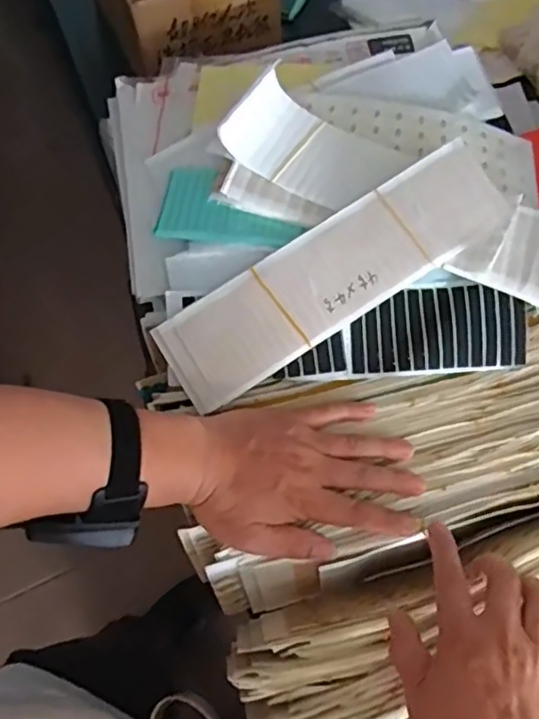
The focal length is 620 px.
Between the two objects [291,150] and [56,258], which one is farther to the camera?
[56,258]

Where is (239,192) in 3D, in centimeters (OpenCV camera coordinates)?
(-2.4, -13.7, 50.5)

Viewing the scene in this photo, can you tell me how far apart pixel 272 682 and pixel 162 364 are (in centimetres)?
24.2

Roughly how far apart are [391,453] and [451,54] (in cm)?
37.5

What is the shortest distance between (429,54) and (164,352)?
368mm

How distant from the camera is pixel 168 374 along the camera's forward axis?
1.673ft

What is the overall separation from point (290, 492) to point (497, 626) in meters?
0.155

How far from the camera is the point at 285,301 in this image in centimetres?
48.8

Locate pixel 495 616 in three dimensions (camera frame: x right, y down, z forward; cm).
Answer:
(14.2, 16.0, 39.4)

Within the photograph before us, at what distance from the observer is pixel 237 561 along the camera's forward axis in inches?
18.39

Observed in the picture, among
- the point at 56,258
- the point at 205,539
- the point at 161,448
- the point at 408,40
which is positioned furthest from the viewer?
the point at 56,258

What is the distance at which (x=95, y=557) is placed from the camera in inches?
50.64

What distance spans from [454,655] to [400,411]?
17.7 centimetres

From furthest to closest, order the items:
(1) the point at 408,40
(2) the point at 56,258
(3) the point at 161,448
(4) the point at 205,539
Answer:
(2) the point at 56,258, (1) the point at 408,40, (4) the point at 205,539, (3) the point at 161,448

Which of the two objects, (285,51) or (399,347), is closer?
(399,347)

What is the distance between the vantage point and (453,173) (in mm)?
483

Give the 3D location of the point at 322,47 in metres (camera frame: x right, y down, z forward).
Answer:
(0.051, -0.300, 0.578)

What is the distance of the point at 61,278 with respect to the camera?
6.061ft

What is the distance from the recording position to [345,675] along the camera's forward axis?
432 mm

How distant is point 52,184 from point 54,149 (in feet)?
0.320

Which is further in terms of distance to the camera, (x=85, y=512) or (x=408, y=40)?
(x=408, y=40)

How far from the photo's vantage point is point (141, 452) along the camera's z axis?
0.403m

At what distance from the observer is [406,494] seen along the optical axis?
466 millimetres
